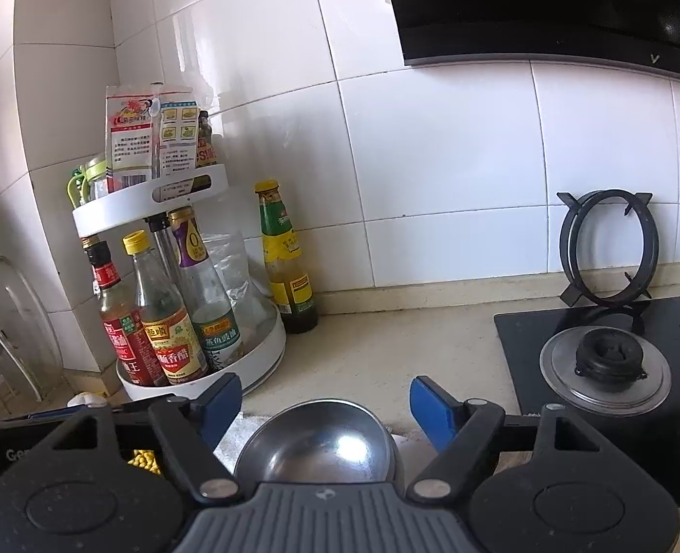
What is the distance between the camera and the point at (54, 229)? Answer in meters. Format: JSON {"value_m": 0.461}
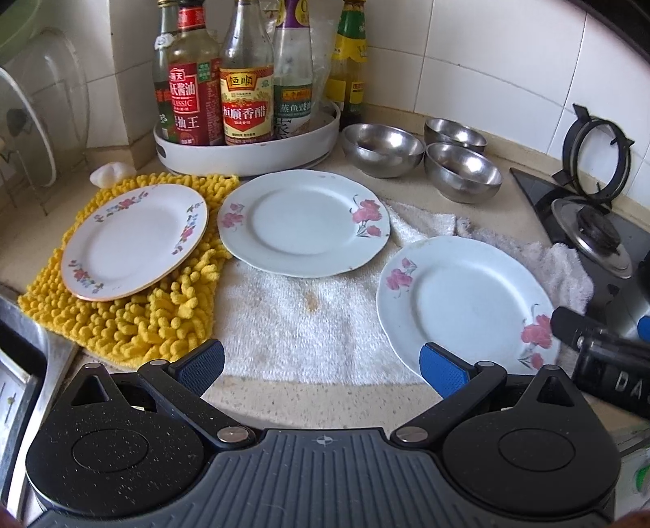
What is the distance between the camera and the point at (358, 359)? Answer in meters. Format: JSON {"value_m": 0.216}
